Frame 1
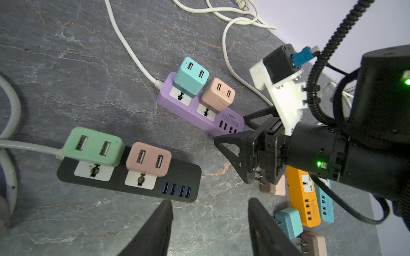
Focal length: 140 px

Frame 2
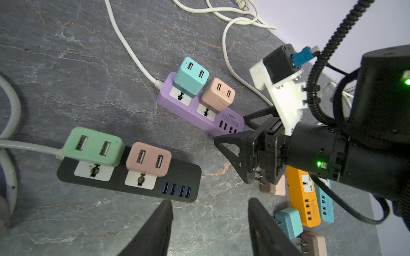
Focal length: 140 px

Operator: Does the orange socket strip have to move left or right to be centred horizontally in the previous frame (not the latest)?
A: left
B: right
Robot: A
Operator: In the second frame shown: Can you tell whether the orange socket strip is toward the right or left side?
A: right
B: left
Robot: A
